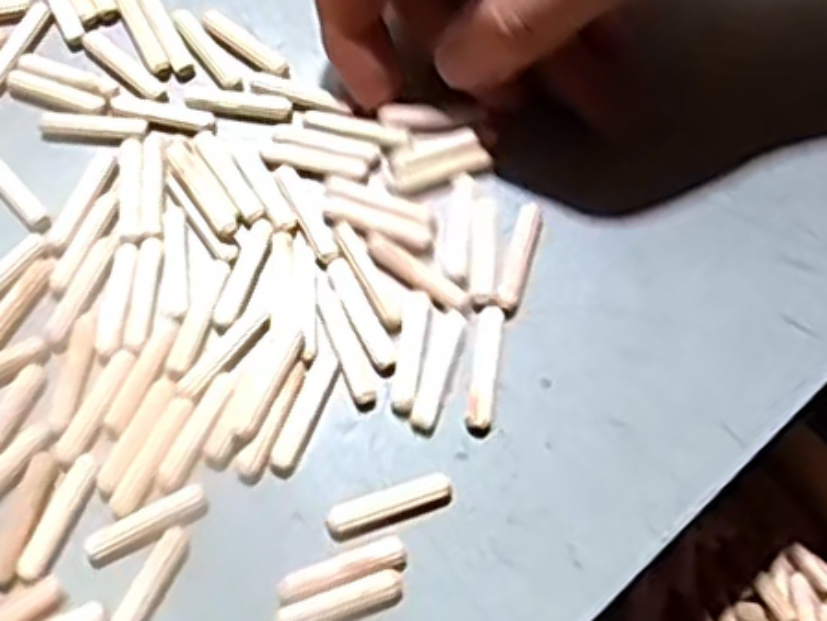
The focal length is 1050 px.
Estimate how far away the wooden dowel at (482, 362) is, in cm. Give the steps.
Edge pixels: (491, 305), (477, 435)
Physical span ≈ 3.1 cm
Apparent span = √((491 - 477)² + (435 - 305)²) = 131 px
Distance from the camera = focal length × physical span / apparent span = 1050 × 3.1 / 131 = 24.8 cm
